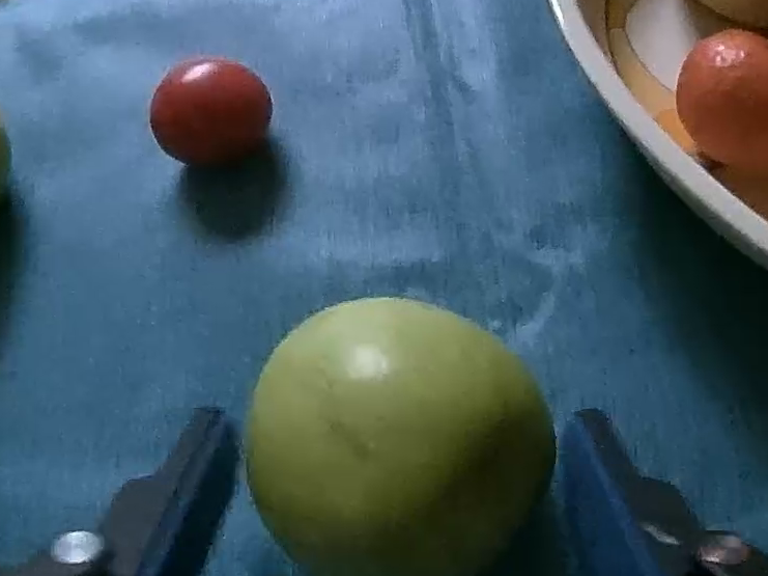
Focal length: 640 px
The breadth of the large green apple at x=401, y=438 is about 0.049 metres.
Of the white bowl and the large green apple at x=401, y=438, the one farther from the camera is the white bowl.
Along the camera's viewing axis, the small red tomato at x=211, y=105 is 0.157 metres out.
